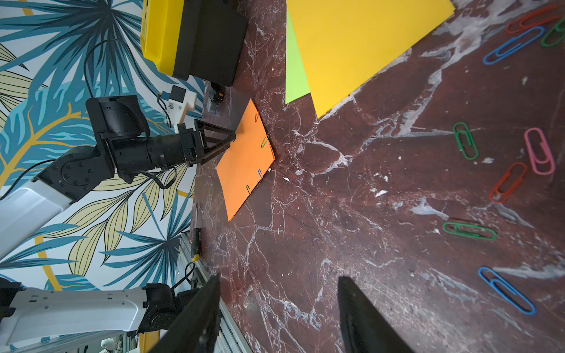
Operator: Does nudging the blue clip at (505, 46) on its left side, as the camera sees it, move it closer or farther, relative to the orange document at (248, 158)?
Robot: Farther.
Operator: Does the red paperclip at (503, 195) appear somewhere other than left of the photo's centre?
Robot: Yes.
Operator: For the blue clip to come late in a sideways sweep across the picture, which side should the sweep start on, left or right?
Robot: Left.
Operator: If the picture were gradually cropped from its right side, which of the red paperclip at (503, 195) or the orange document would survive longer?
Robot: The orange document.
